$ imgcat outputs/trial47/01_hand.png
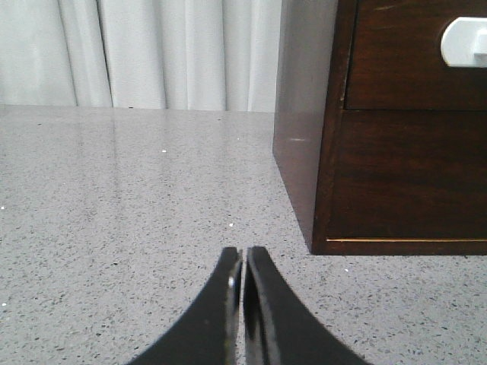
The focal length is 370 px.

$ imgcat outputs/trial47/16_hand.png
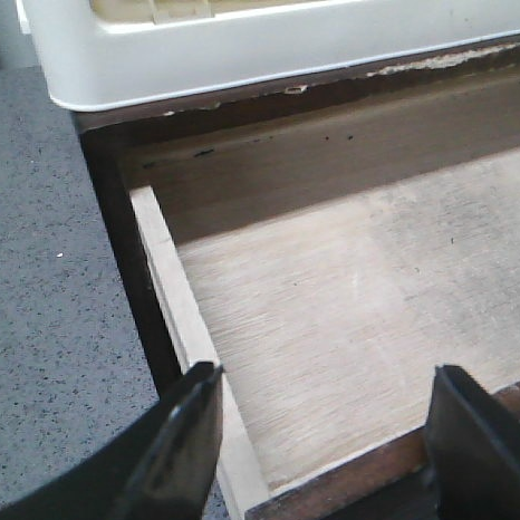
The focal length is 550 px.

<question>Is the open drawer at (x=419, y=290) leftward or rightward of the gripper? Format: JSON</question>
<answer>{"result": "right"}</answer>
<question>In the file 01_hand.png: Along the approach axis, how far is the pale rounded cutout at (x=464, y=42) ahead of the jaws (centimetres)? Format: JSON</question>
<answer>{"result_cm": 14.9}</answer>
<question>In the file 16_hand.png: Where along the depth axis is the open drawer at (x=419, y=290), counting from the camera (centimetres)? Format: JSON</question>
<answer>{"result_cm": 26.5}</answer>
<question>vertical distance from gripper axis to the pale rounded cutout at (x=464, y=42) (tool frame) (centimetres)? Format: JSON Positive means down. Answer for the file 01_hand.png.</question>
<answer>{"down_cm": -6.2}</answer>
